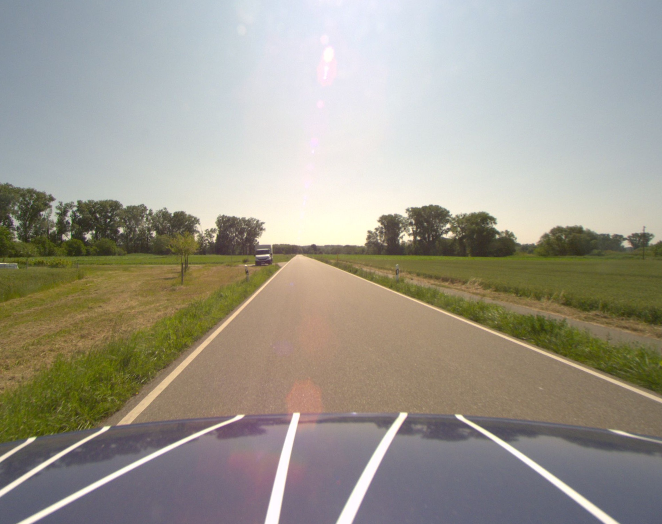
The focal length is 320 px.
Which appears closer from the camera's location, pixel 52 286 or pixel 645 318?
pixel 645 318

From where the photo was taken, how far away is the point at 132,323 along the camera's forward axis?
8915 millimetres

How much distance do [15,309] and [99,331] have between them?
6.06 metres

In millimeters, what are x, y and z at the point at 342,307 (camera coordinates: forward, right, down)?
(9484, 269, 1329)

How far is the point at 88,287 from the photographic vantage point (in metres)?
18.3

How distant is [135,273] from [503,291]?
3304 cm

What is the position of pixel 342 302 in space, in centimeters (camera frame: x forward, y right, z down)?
(1043, 29, 131)

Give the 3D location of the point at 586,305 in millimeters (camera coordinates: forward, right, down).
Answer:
(11445, 8249, 1401)

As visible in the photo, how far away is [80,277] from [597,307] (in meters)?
30.4

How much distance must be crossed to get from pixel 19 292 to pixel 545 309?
21.5 metres

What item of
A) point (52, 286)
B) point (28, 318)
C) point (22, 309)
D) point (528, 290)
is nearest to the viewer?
point (28, 318)

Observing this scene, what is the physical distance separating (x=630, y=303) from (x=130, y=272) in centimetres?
3893

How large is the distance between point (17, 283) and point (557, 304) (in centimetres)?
2394

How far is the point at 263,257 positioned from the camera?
39.9 metres

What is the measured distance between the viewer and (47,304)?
1211 cm

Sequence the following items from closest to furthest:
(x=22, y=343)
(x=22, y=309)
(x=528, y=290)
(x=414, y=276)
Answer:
(x=22, y=343)
(x=22, y=309)
(x=528, y=290)
(x=414, y=276)

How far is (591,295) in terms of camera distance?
526 inches

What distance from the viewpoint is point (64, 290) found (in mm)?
16429

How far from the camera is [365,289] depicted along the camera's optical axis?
48.1 ft

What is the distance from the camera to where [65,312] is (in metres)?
10.9

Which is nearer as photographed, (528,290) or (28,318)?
(28,318)

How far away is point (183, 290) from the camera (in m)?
18.2
